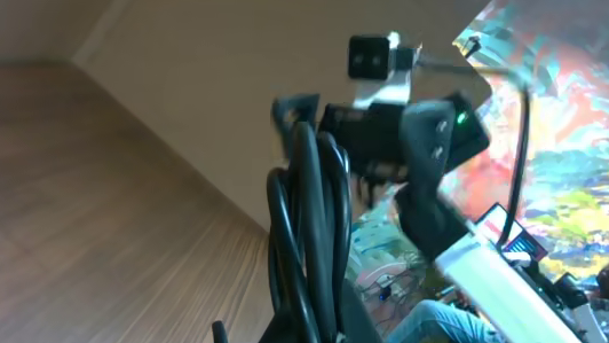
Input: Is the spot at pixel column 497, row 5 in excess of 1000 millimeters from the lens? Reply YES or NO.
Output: YES
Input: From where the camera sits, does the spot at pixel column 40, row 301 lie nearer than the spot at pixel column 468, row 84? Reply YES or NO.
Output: YES
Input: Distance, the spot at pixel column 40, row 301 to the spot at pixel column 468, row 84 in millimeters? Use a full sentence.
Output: Measured point to point, the spot at pixel column 40, row 301 and the spot at pixel column 468, row 84 are 885 millimeters apart.
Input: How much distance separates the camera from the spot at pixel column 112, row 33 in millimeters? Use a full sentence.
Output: The spot at pixel column 112, row 33 has a depth from the camera of 914 millimeters.
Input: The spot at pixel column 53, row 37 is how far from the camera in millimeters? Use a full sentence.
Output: From where the picture was taken, the spot at pixel column 53, row 37 is about 823 millimeters away.
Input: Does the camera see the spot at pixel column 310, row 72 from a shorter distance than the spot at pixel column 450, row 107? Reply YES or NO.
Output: NO
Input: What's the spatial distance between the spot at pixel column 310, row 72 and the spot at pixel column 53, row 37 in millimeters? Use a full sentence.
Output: The 3D distance between the spot at pixel column 310, row 72 and the spot at pixel column 53, row 37 comes to 566 millimeters.
